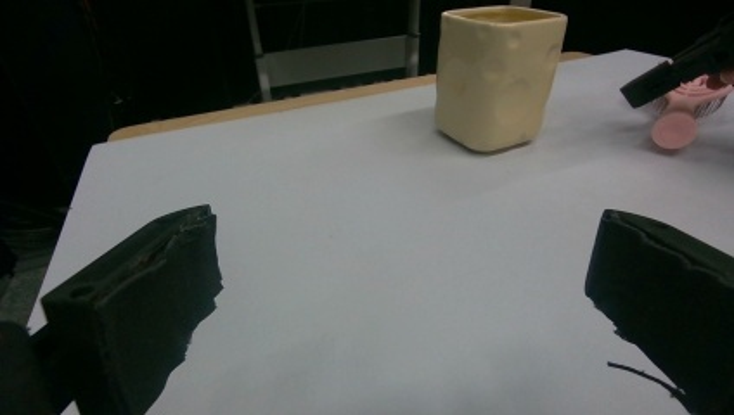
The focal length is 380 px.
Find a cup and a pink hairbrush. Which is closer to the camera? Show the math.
Cup: at (501, 44), depth ≈ 28.5 cm
Pink hairbrush: at (691, 101), depth ≈ 38.0 cm
Depths: 28.5 < 38.0
Answer: cup
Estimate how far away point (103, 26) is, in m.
1.416
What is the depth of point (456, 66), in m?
0.323
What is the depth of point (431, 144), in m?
0.367
